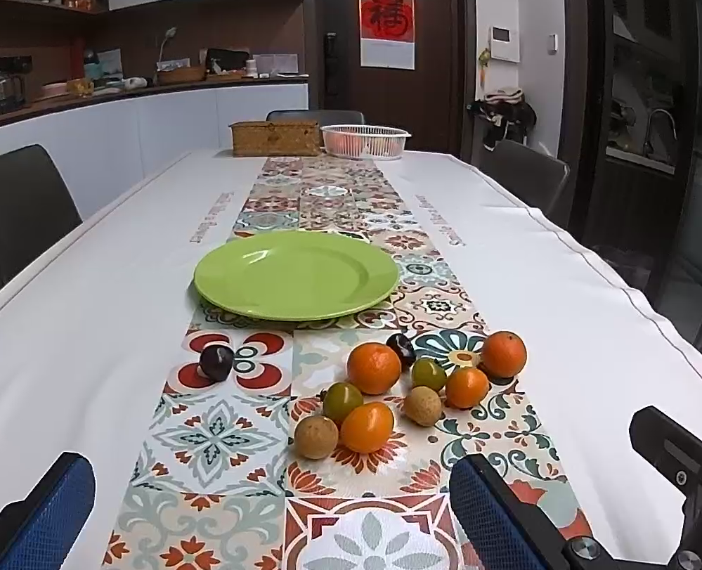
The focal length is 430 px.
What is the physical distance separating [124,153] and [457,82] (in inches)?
76.57

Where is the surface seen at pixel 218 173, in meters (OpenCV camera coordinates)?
(-0.312, -0.279, 0.998)

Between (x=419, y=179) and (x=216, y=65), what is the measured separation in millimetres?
1640

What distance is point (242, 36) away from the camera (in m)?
2.065

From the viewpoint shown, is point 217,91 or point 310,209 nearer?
point 310,209

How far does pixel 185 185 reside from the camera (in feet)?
2.964

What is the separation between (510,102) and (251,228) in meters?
2.061

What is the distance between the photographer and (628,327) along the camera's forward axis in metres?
0.447

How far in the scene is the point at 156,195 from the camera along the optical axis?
823 mm

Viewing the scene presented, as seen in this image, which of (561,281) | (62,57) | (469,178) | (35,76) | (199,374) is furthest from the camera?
(62,57)

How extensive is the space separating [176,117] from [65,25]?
0.882 meters

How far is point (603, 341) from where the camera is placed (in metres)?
0.413

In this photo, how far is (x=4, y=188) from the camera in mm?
871

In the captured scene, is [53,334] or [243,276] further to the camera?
[243,276]

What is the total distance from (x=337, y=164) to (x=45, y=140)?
99.0cm

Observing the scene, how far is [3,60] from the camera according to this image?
4.057ft

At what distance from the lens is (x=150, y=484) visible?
0.729 ft

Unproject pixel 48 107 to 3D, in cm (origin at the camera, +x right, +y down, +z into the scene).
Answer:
(-101.2, -66.7, 115.0)

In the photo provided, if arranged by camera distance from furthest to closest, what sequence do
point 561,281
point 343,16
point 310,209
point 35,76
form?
1. point 343,16
2. point 35,76
3. point 310,209
4. point 561,281

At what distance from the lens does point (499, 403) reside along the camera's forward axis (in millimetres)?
317

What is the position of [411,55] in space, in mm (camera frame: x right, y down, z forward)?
(421, -1402, 2380)

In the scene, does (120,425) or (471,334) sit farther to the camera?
(471,334)

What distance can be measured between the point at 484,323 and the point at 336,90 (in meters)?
2.368
